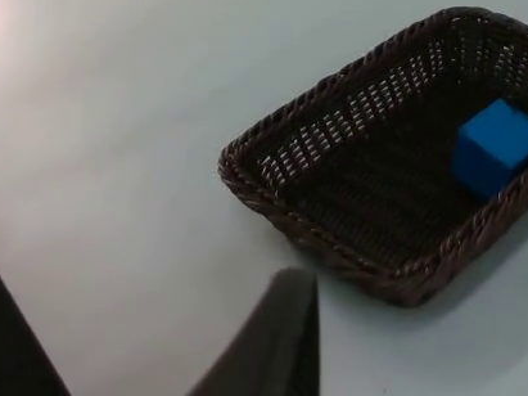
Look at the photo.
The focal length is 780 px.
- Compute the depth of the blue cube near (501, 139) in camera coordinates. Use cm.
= 55.8
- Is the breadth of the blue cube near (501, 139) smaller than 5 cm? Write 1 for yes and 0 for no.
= 0
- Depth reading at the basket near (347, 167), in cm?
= 62.0
